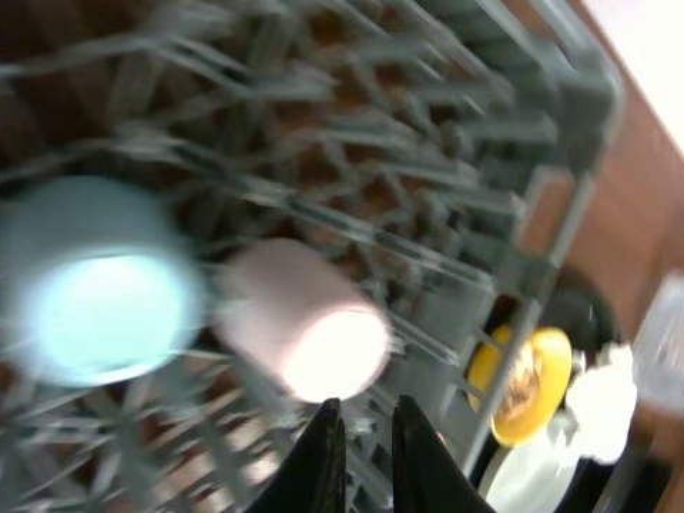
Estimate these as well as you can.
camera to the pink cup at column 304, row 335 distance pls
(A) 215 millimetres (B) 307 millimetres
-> A
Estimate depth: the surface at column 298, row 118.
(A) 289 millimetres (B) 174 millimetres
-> A
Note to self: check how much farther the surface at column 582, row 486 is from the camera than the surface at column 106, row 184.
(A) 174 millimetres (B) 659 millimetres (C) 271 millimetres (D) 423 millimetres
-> D
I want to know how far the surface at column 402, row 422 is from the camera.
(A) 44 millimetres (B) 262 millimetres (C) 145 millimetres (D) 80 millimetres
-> D
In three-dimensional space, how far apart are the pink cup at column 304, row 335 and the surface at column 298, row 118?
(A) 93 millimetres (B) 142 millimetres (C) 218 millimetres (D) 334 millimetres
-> B
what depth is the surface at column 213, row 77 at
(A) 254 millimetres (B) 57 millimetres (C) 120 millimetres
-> A
